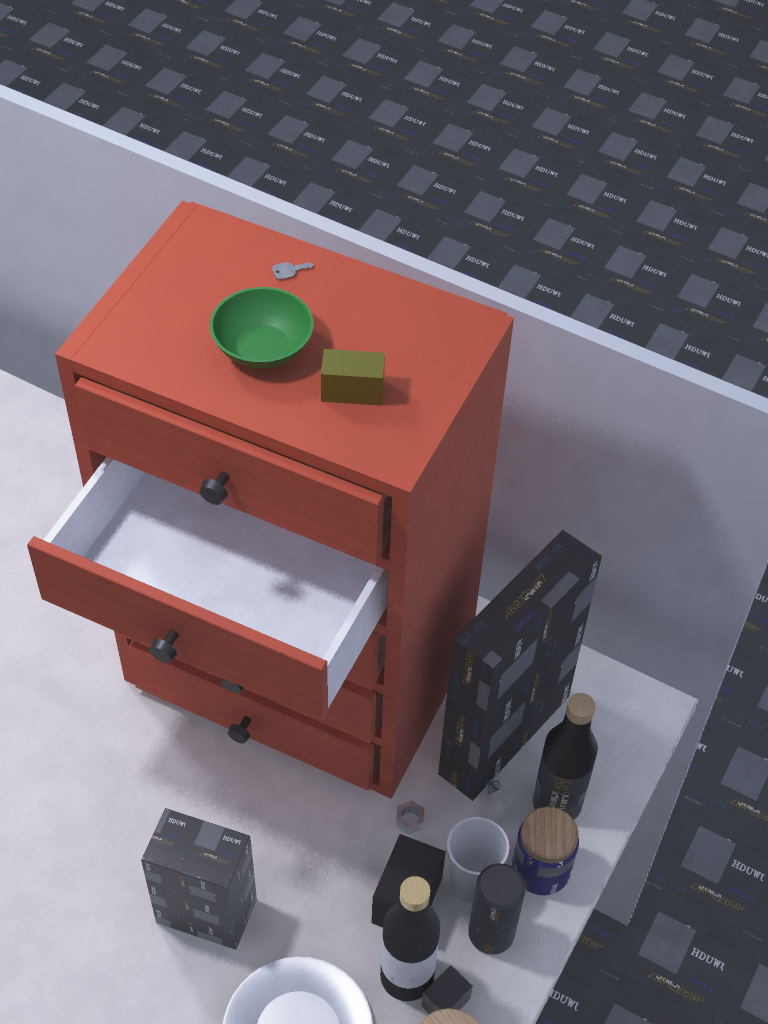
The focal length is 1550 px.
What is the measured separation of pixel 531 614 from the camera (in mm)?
1658

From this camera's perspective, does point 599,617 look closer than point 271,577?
No

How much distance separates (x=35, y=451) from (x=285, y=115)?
2.110 meters

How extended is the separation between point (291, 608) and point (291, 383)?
251mm

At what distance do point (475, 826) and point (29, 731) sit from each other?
22.32 inches

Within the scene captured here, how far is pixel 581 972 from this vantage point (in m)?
2.682

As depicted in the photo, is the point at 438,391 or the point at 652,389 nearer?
the point at 438,391

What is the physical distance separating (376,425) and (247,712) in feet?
1.764

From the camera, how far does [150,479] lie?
167.6 centimetres

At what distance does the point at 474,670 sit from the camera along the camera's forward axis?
1649 mm

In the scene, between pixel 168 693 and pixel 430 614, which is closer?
pixel 430 614

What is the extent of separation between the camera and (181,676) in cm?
184.2

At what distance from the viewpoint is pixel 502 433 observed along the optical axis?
192.7 centimetres

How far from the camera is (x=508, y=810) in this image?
1.831 m

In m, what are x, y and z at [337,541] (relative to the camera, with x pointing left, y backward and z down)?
(0.044, -1.472, 0.028)

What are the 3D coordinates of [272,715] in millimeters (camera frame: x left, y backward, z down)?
(130, -1811, 237)

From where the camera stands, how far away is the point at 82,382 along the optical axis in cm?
147.7
